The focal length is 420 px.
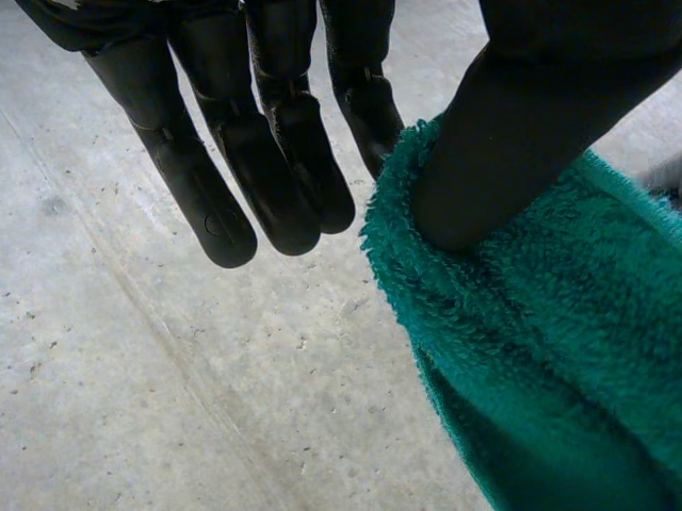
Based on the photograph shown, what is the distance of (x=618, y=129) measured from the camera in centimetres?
147.4

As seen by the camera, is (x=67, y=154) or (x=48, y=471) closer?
(x=48, y=471)

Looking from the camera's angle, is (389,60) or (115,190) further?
(389,60)

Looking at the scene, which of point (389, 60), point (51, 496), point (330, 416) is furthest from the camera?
point (389, 60)

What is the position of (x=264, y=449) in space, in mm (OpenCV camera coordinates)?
(-118, 291, 635)

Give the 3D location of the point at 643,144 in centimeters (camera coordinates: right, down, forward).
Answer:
(106.0, -40.5, 145.9)

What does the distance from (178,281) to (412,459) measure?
0.50 metres

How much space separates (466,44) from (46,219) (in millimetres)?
1477

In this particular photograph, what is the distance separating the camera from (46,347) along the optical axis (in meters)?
0.63

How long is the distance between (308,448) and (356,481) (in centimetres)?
8.9

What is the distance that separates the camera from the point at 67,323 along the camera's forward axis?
2.169ft

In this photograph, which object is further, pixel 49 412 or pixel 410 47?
pixel 410 47

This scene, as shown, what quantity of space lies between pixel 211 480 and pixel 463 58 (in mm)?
1497

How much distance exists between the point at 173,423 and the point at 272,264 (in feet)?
1.07

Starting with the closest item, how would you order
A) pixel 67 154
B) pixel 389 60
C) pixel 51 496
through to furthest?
pixel 51 496 < pixel 67 154 < pixel 389 60

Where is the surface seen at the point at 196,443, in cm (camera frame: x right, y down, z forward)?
(-21.6, 27.4, 61.7)

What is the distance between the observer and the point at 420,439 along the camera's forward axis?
0.70 m

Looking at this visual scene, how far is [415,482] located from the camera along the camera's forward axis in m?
0.66

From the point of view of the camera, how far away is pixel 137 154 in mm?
878

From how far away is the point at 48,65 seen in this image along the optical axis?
3.114ft

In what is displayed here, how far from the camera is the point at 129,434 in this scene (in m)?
0.60

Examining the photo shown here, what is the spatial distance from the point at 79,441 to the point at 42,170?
522mm

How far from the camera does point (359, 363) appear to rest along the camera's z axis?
2.463 feet
